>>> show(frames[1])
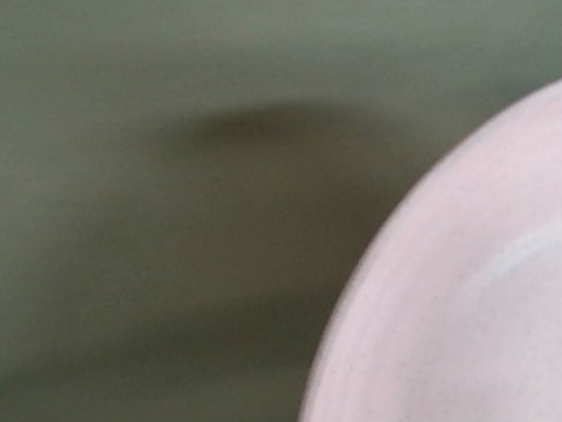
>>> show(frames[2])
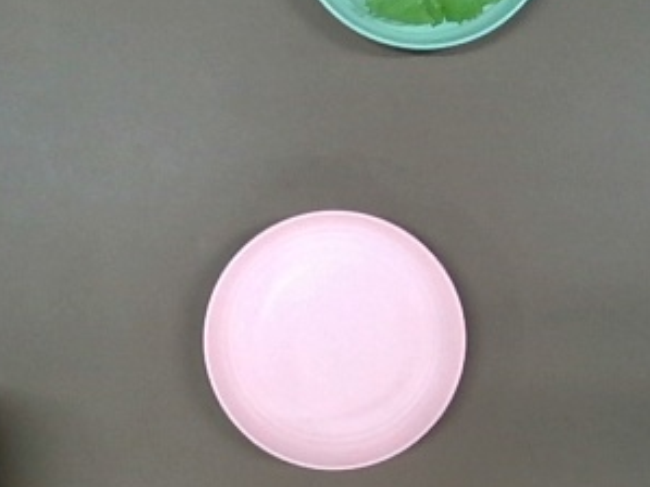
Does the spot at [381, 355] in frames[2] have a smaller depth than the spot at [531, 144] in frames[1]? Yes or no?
no
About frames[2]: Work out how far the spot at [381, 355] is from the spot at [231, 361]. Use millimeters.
about 117 mm
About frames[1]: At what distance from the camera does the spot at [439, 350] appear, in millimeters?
about 179 mm
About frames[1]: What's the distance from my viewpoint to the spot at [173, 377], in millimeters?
about 249 mm
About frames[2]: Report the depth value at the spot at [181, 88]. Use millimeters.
about 655 mm
